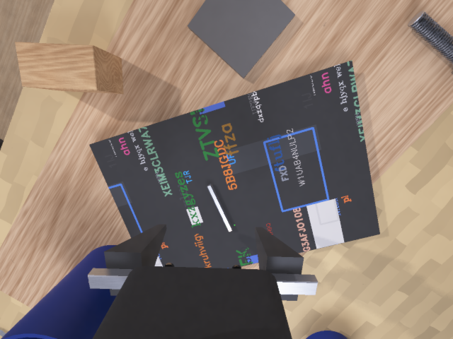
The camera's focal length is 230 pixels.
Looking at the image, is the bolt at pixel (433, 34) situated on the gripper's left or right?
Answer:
right
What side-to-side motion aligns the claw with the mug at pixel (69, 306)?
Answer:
left: 10.4cm
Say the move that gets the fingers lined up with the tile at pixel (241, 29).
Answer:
right: 2.3cm and up: 14.5cm
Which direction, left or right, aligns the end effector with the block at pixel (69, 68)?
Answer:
left
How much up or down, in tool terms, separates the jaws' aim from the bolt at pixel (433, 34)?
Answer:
up: 13.8cm
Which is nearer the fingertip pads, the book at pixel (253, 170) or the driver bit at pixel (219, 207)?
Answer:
the driver bit
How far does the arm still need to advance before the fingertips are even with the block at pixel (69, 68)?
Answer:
2.5cm
